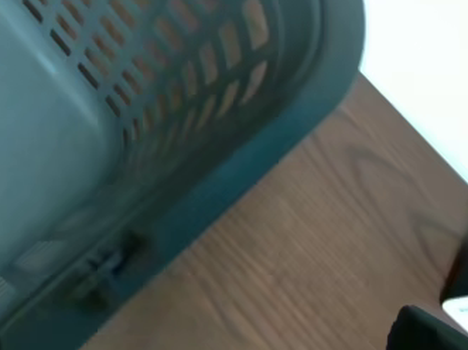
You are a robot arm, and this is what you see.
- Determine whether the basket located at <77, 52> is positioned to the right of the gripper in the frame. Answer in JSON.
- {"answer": false}
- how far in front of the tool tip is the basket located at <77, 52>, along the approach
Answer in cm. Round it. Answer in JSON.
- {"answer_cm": 30}
